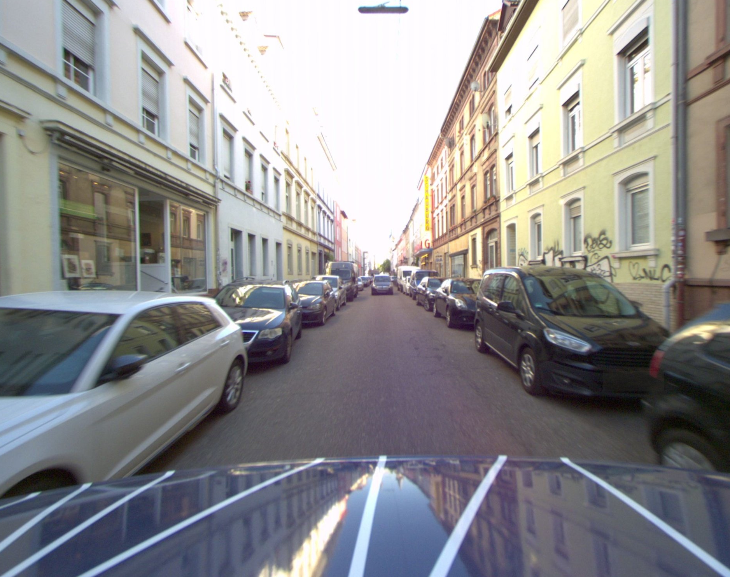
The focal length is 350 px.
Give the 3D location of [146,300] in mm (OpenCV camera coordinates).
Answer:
(-5960, 302, 10095)

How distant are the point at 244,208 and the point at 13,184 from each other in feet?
31.5

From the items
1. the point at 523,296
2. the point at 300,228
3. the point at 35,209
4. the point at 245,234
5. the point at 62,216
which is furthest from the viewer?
the point at 300,228

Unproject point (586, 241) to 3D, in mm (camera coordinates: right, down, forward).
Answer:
(6575, -1393, 10063)

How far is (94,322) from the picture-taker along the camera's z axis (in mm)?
2916

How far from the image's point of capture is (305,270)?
27.2m

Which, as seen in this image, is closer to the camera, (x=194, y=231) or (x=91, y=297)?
(x=91, y=297)

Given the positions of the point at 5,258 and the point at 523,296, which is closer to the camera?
the point at 523,296

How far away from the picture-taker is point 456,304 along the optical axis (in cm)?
988

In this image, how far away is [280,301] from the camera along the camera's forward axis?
7426 millimetres

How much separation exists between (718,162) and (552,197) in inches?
247

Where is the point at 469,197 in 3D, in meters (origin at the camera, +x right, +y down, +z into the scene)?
(7.28, -6.23, 23.77)

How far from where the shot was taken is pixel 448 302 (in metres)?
10.2

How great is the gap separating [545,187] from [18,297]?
14.4 metres

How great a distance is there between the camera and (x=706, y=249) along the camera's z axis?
6276 millimetres

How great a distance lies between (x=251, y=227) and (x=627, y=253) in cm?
1394

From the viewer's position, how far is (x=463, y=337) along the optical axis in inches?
371

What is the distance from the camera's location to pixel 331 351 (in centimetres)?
811

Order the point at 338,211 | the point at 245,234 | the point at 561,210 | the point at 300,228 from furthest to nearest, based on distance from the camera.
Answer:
the point at 338,211 → the point at 300,228 → the point at 245,234 → the point at 561,210

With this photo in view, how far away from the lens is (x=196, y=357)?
3.61 meters

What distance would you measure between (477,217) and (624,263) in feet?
45.9

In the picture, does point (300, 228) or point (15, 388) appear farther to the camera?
point (300, 228)

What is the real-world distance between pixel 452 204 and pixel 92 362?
29248 millimetres
